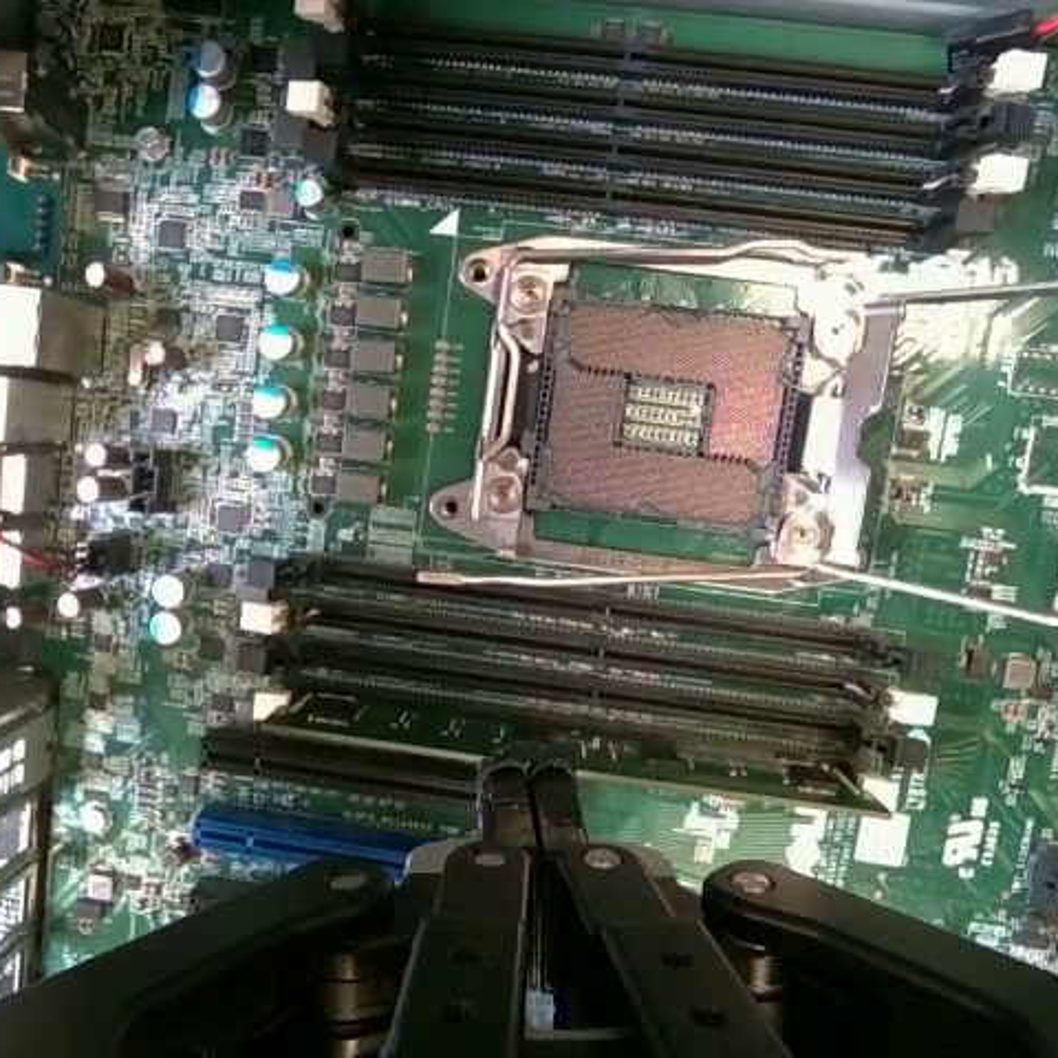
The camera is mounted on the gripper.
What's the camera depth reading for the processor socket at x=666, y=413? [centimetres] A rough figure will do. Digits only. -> 20
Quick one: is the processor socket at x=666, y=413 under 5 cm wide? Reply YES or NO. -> NO
